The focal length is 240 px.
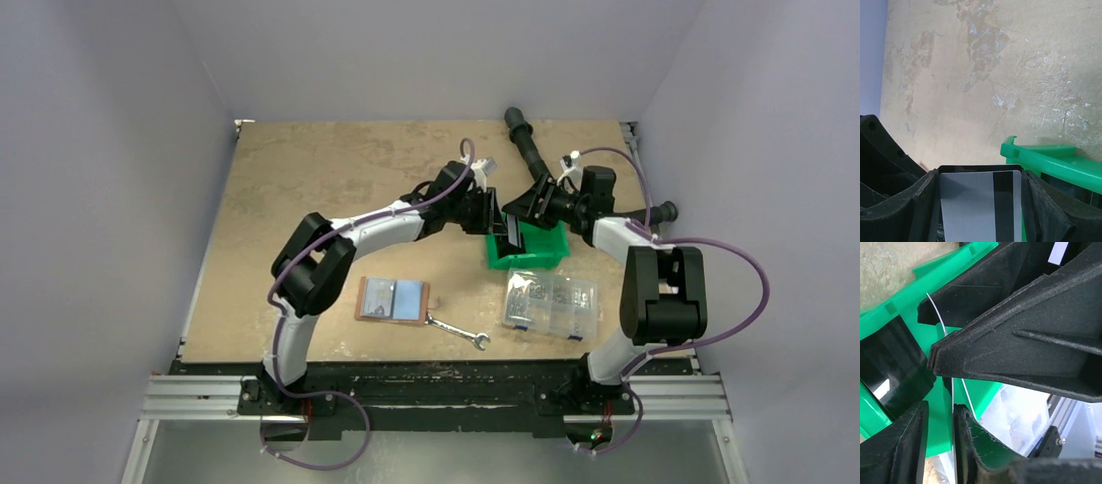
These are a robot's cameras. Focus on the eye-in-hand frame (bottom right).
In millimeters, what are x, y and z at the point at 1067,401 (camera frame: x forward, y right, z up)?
(565, 190, -86)

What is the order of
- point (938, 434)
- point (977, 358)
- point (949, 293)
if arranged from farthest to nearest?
point (938, 434), point (949, 293), point (977, 358)

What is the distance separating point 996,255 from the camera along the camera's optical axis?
0.15 metres

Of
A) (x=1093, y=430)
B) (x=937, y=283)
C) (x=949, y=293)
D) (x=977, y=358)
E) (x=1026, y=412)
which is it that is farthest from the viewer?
(x=1093, y=430)

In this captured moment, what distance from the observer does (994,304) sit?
16.0 centimetres

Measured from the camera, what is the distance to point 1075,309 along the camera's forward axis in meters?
0.11

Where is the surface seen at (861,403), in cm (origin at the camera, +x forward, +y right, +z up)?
(16.4, -8.6, -2.9)

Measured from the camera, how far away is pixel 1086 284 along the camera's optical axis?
10.3 centimetres

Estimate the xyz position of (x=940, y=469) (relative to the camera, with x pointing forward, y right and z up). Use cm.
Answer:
(26.7, -4.6, -11.9)

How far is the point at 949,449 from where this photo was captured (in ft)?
0.61

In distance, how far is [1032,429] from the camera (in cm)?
36.0

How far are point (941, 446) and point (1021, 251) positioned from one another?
148 millimetres

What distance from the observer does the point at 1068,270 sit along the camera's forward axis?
0.10 meters

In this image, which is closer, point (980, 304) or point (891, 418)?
point (980, 304)

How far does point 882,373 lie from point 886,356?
1.6cm

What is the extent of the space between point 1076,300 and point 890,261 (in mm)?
183

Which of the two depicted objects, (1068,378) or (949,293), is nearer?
(1068,378)

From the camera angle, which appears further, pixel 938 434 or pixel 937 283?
pixel 938 434

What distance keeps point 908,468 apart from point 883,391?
5.69 inches

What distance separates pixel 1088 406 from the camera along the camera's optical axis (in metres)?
0.67

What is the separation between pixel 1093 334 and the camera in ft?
0.39

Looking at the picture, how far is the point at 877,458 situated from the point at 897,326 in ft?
0.56

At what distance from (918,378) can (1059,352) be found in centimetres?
15.8
